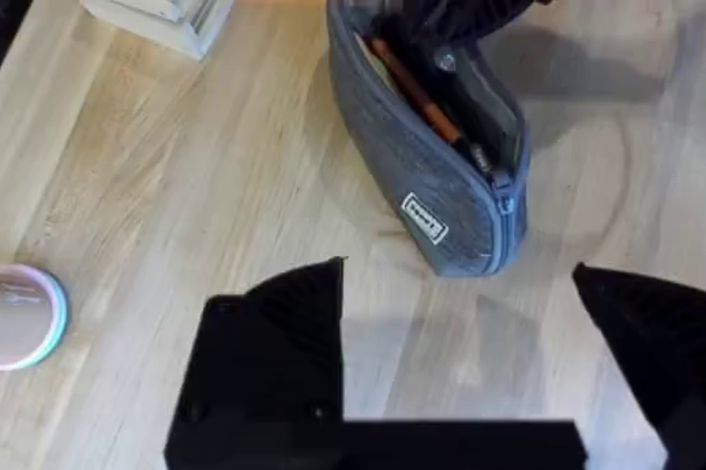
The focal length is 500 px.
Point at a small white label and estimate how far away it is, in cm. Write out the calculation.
Pixel: (434, 226)
Edge pixels: (404, 198), (444, 238)
Size in pixels = √((444 − 404)² + (238 − 198)²) = 57 px
Physical size ≈ 3.9 cm
Depth = focal length × physical size ÷ size in pixels = 500 × 3.9 ÷ 57 = 34.2 cm
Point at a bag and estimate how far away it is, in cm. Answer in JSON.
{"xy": [457, 205], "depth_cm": 31.8}
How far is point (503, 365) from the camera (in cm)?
36.3
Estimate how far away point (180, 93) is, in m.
0.421
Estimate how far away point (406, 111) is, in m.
0.308
